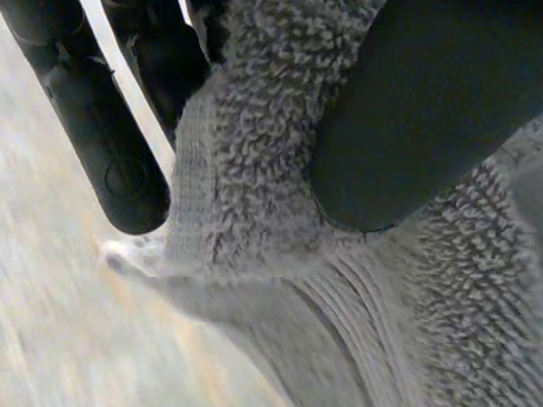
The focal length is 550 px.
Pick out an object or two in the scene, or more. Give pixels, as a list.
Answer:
- towel [268,154]

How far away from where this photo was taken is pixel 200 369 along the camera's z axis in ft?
1.76

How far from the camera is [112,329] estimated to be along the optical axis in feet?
1.81

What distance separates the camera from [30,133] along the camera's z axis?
2.016 feet

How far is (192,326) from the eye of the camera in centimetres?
54.8

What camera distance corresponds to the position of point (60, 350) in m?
0.55

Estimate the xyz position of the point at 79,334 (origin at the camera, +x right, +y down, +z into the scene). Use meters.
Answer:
(-0.192, 0.132, 0.554)

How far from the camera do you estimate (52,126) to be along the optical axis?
0.61 m

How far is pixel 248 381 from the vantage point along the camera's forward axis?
529mm

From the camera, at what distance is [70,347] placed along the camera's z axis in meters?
0.55

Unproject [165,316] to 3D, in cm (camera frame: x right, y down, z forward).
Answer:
(-10.5, 11.4, 55.3)

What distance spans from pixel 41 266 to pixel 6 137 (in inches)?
6.00

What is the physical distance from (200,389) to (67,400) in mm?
131
